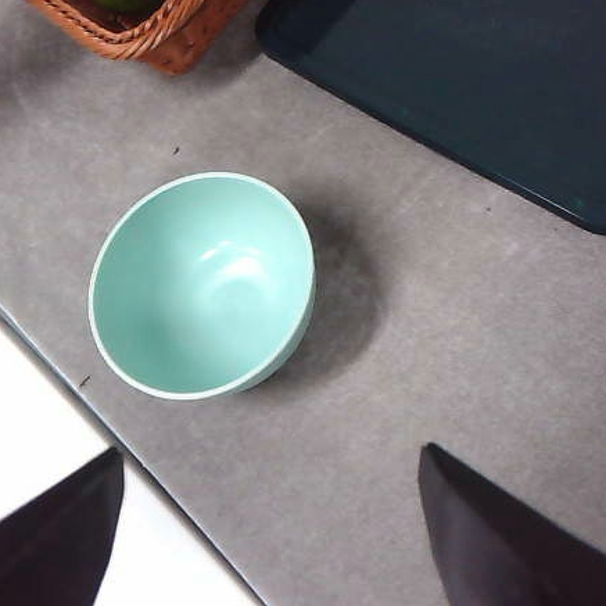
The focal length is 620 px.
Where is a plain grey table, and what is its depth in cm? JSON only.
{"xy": [469, 402], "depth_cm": 30.5}
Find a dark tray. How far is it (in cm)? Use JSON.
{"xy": [535, 82], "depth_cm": 33.9}
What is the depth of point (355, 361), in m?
0.33
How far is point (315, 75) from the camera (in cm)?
38.5
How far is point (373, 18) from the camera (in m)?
0.39
